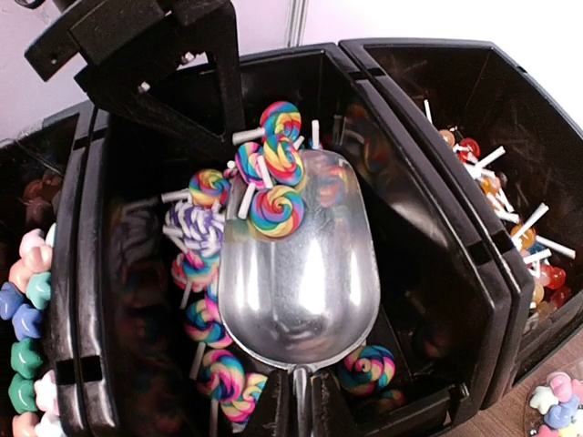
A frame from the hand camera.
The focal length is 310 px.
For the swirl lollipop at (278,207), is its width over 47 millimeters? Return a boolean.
false
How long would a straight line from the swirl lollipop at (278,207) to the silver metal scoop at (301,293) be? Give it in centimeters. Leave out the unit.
3.8
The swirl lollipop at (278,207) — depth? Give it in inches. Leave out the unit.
5.1
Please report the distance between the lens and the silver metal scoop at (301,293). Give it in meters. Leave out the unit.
0.109
